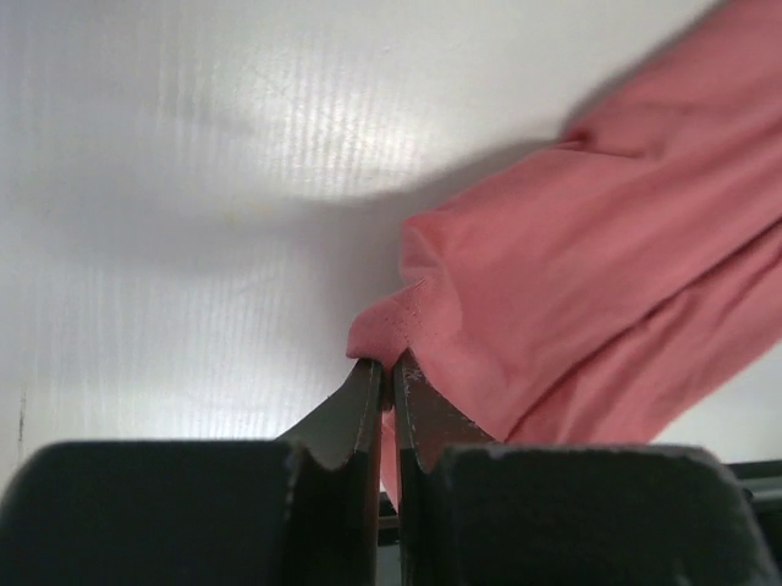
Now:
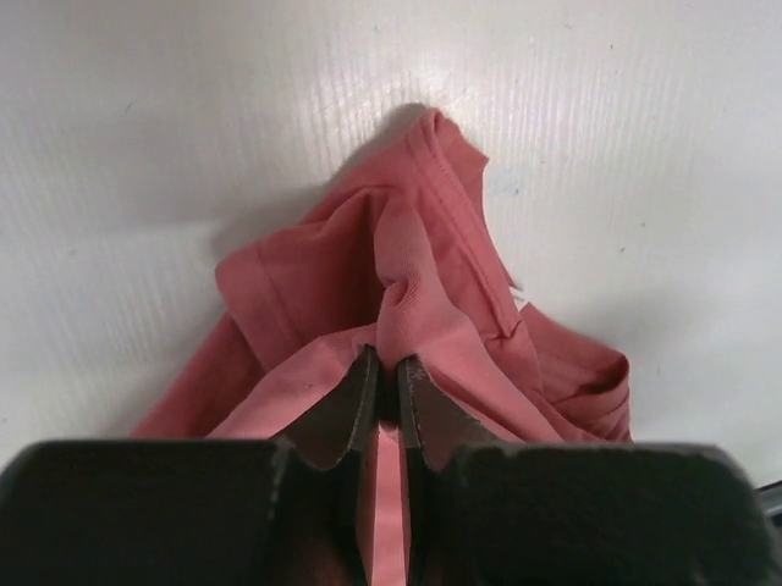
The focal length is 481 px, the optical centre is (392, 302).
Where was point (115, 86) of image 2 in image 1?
out of view
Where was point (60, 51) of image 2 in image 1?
out of view
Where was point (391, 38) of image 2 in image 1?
out of view
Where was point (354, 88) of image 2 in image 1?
out of view
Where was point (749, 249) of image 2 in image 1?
out of view
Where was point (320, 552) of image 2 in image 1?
on the gripper
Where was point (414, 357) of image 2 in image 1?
on the gripper
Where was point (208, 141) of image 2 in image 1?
out of view
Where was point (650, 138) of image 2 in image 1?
out of view
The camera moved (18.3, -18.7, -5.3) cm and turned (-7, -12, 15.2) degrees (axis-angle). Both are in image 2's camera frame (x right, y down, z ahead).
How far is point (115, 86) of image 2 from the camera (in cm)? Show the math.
In image 1: out of view, so can't triangulate
Depth ≈ 16.1 cm
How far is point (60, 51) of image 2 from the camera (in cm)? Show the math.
In image 1: out of view, so can't triangulate
Depth ≈ 15.3 cm
